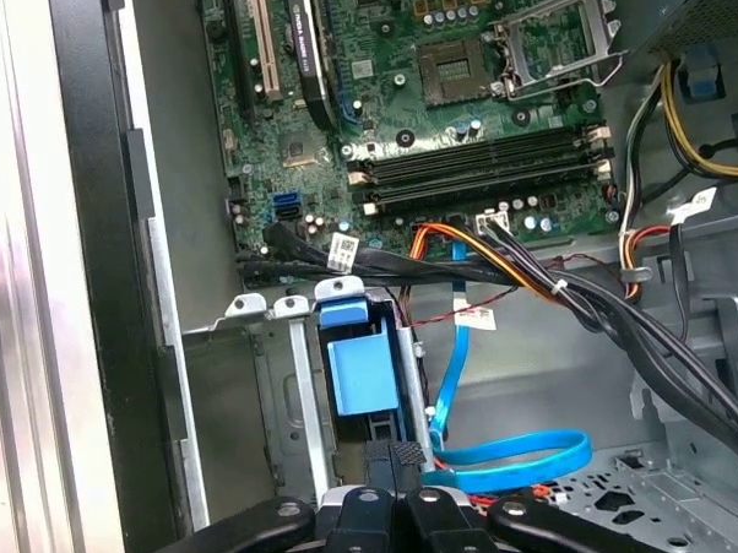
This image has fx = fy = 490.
How far is it from the disk at column 362, row 374 over to point column 644, row 481?
21.3 centimetres
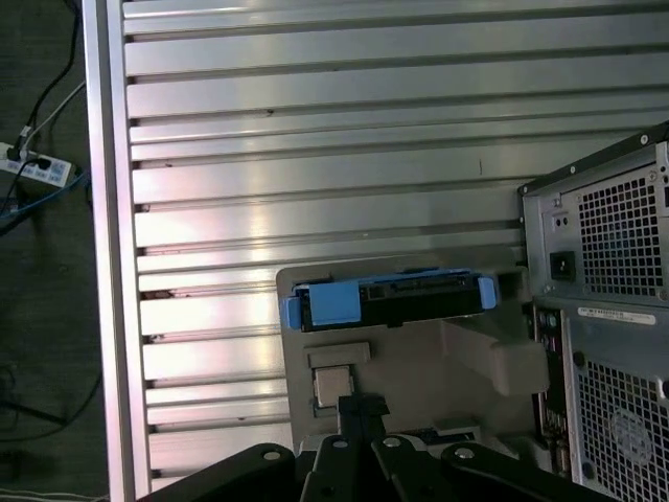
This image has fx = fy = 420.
How far is it from the disk at column 396, row 298 over to point column 307, row 51?
27.7 centimetres
